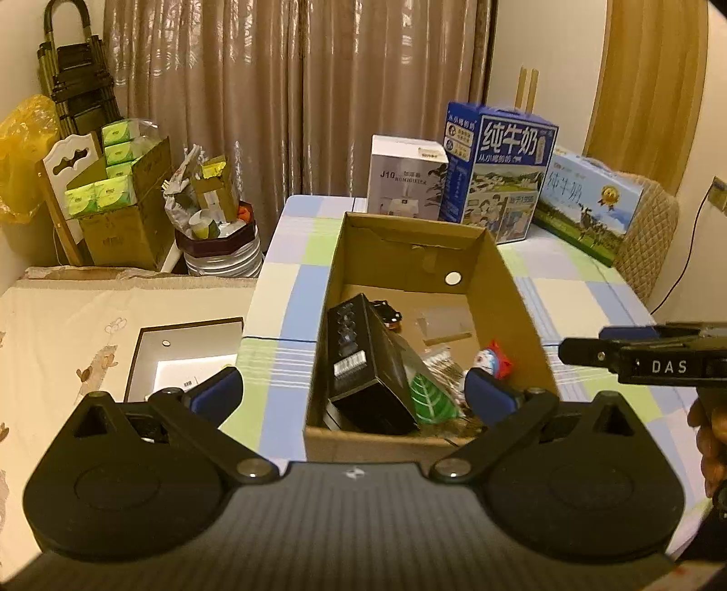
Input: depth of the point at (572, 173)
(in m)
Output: I'd estimate 0.647 meters.
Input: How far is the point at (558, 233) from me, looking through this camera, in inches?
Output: Roughly 29.0 inches from the viewpoint.
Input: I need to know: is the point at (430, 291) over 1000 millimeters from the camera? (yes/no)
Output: No
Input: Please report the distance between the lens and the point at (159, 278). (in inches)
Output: The depth is 37.4 inches.
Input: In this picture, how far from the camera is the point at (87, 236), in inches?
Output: Around 34.8 inches.
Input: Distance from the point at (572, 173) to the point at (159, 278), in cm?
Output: About 120.0 centimeters.
